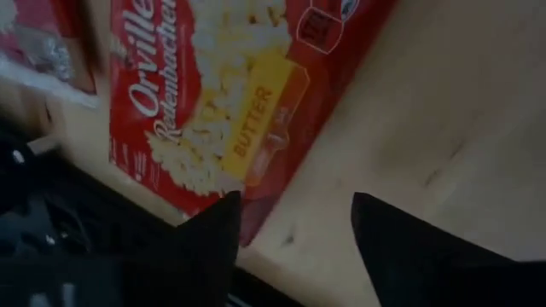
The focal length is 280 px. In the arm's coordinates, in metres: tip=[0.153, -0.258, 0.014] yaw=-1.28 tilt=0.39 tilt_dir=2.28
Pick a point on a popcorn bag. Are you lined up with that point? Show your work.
Popcorn bag: pixel (43, 58)
Spot straight below the gripper: (318, 165)
Gap right in the image ≈ -0.167 m
Gap up in the image ≈ 0.044 m
Image right, in the arm's axes = (cos(yaw), sin(yaw)) = (cos(-1.28), sin(-1.28)) = (0.287, -0.958)
Image up, in the arm's axes = (-sin(yaw), cos(yaw)) = (0.958, 0.287)
Move = gap right × image right + gap up × image up = -0.167 × (0.287, -0.958) + 0.044 × (0.958, 0.287) = (-0.006, 0.173) m
Goal = tip + move = (0.153, -0.258) + (-0.006, 0.173) = (0.147, -0.085) m
Distance to move = √((-0.006)² + 0.173²) = 0.173 m
Lined up (within 0.02 m)? 0.173 ≥ 0.02, so no
